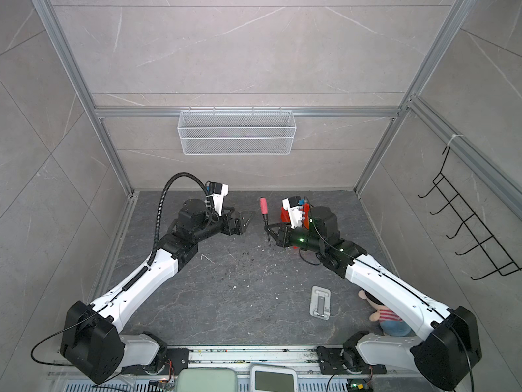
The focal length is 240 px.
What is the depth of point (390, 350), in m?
0.54
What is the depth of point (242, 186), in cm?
127.2
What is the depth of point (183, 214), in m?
0.56
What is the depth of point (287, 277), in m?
0.94
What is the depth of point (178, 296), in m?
0.89
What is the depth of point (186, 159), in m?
1.17
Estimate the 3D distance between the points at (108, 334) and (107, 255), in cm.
75.4
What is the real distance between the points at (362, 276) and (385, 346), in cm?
18.9
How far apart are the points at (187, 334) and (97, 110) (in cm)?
88.8
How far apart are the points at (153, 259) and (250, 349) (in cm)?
48.5
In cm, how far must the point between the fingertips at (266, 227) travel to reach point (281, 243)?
10.7
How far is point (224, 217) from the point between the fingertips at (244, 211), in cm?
10.8
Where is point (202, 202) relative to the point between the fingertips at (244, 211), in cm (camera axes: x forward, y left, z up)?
-14.6, 11.0, 2.2
